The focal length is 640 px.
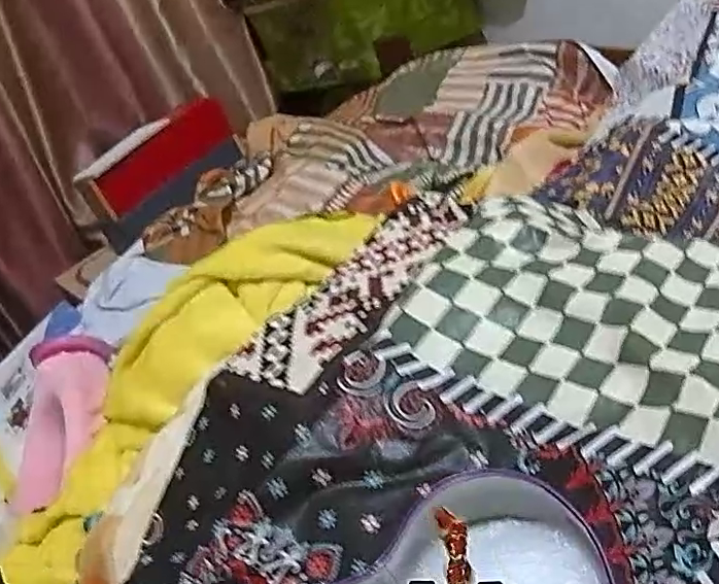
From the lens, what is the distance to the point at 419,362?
9.76 inches

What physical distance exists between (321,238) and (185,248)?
1.238ft

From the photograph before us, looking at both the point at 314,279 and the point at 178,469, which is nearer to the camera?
the point at 178,469

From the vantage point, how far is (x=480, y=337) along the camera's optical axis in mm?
251

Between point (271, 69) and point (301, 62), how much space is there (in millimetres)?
139

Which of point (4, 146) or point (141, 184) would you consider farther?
point (4, 146)

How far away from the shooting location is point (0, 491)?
0.649 metres

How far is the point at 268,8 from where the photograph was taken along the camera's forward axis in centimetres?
151.2

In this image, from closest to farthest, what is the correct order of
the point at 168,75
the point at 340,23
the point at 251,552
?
the point at 251,552
the point at 340,23
the point at 168,75

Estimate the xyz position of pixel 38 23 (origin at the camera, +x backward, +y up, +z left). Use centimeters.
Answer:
(-143.0, 75.5, 84.8)

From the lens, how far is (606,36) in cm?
145.5

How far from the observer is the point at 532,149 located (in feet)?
1.766

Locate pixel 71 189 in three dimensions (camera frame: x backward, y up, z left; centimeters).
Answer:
(-157.3, 30.8, 76.4)

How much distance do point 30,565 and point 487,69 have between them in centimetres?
92.1

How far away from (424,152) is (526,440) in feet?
2.377

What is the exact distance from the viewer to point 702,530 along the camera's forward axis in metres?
0.157

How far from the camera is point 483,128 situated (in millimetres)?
877

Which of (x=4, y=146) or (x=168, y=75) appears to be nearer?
(x=4, y=146)

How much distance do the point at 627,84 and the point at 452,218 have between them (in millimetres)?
282

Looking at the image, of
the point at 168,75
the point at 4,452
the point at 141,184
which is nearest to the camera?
the point at 4,452

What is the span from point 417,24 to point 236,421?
1.425 metres

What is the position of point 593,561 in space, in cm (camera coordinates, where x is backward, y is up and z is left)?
(-14.9, -7.0, -6.2)

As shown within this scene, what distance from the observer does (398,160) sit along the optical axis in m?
0.864
